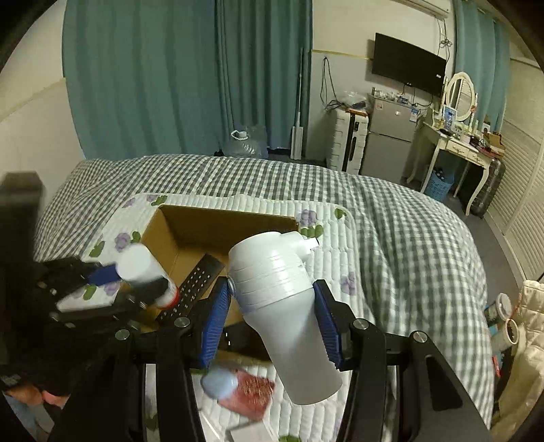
Question: Camera-to-surface at [335, 276] range? (in metres)
Answer: 0.33m

Question: Where along the depth axis is the surface at [428, 142], counting from the camera? (in metres)
Answer: 1.42m

Question: Give the depth of the surface at [310, 153] relative to the camera. (in metres)
Answer: 2.14m

Question: Compare the surface at [349, 128] with the surface at [323, 134]: which one is closer to the camera?
Answer: the surface at [349, 128]

